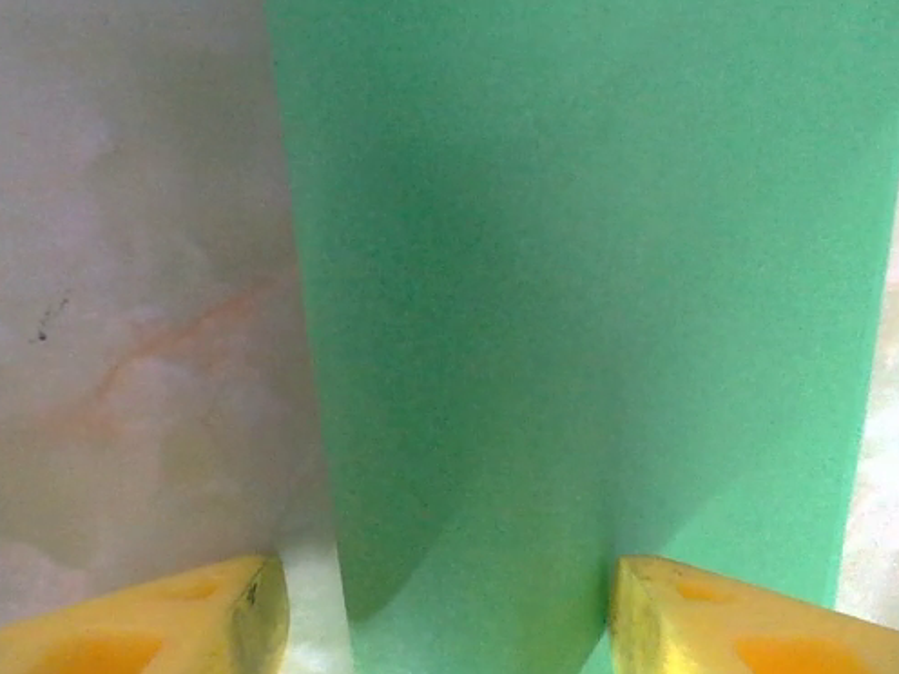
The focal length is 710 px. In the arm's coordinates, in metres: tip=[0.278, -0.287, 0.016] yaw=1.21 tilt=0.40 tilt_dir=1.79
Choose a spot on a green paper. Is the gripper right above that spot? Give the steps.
Green paper: at (595, 122)
Spot straight below the gripper: (445, 544)
Offset right in the image ≈ 0.018 m
Offset up in the image ≈ 0.055 m
Image right, in the arm's axes = (cos(yaw), sin(yaw)) = (cos(1.21), sin(1.21)) = (0.353, 0.936)
Image up, in the arm's axes = (-sin(yaw), cos(yaw)) = (-0.936, 0.353)
Move = offset right × image right + offset up × image up = 0.018 × (0.353, 0.936) + 0.055 × (-0.936, 0.353) = (-0.045, 0.036) m
Goal = tip + move = (0.278, -0.287) + (-0.045, 0.036) = (0.233, -0.251) m
Distance to move = √((-0.045)² + 0.036²) = 0.058 m
Lined up (within 0.02 m)? 0.058 ≥ 0.02, so no
